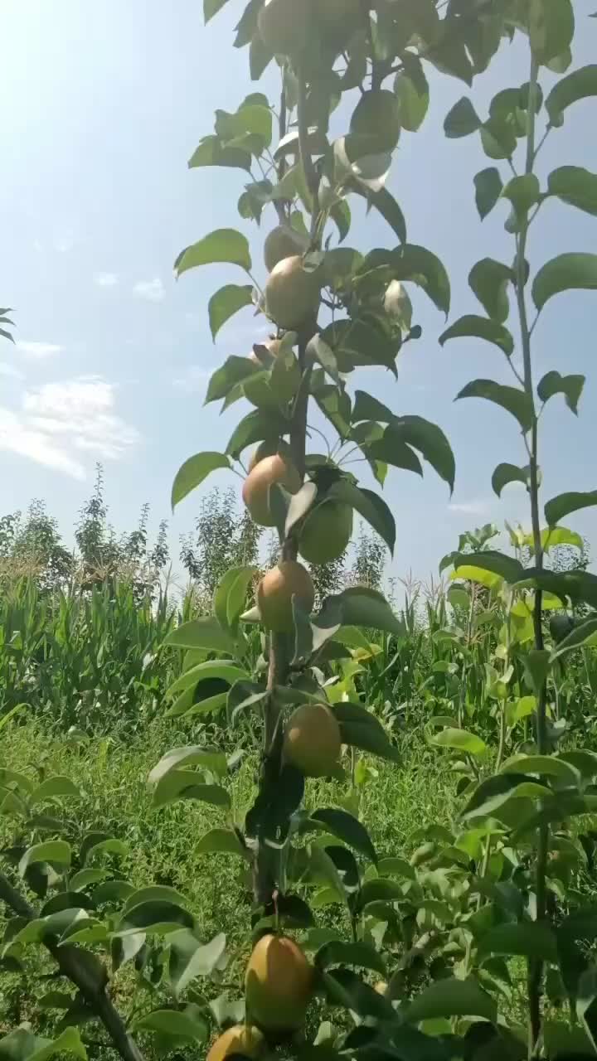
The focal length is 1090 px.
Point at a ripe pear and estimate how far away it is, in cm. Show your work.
Location: (278, 985)
Edges: (278, 936), (279, 1031)
Size in the image = √((279 - 278)² + (1031 - 936)²) = 95 px
True size ≈ 9.1 cm
Depth = focal length · true size / size in the image = 1090 · 9.1 / 95 = 104.4 cm
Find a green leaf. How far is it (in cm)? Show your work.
Location: (452, 1001)
Edges: (408, 1006), (492, 999)
Size in the image = √((492 - 408)² + (1006 - 999)²) = 84 px
True size ≈ 7.9 cm
Depth = focal length · true size / size in the image = 1090 · 7.9 / 84 = 102.5 cm
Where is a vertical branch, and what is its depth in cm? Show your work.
Location: (539, 591)
Edges: (531, 64), (531, 1052)
Size in the image = 1052 - 64 = 988 px
True size ≈ 99.7 cm
Depth = focal length · true size / size in the image = 1090 · 99.7 / 988 = 110.0 cm
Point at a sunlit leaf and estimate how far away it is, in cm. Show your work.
Location: (215, 252)
Edges: (176, 261), (248, 244)
Size in the image = √((248 - 176)² + (261 - 244)²) = 74 px
True size ≈ 8.4 cm
Depth = focal length · true size / size in the image = 1090 · 8.4 / 74 = 123.7 cm
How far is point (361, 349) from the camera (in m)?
1.142
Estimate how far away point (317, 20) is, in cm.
108.0
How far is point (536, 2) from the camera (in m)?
1.147
